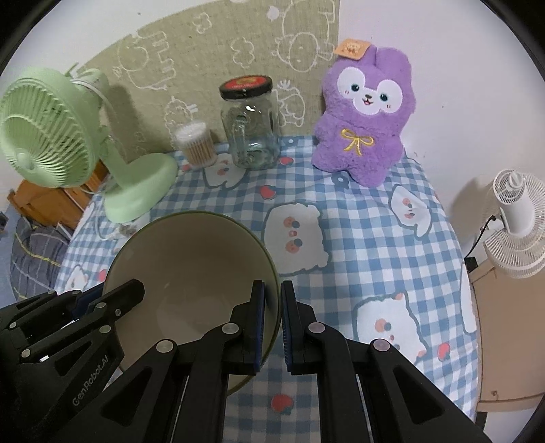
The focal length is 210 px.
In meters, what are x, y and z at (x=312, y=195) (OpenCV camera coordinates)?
(0.058, -0.054, 0.286)

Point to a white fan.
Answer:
(518,222)

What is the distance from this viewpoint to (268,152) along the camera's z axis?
0.299 meters

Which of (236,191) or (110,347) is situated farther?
(236,191)

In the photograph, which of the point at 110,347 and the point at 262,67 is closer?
the point at 110,347

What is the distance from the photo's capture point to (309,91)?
11.28 inches

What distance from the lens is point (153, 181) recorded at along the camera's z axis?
317 millimetres

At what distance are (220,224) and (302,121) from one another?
0.968ft

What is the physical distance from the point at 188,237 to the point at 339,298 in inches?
6.42

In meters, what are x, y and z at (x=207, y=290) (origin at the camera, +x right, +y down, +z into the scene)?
(-0.048, 0.043, 0.151)

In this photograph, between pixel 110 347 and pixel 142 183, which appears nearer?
pixel 110 347

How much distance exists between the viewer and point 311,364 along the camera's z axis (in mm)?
63

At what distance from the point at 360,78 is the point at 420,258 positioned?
9.72 inches

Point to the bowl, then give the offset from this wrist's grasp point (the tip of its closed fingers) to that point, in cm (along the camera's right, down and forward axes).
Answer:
[191, 259], offset (-6.2, -1.7, 2.2)

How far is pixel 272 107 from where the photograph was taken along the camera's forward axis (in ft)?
0.802

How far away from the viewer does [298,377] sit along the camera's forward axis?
168 millimetres

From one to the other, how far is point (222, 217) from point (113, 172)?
30.5 centimetres

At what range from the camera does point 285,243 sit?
0.816ft

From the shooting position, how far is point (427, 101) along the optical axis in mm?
249
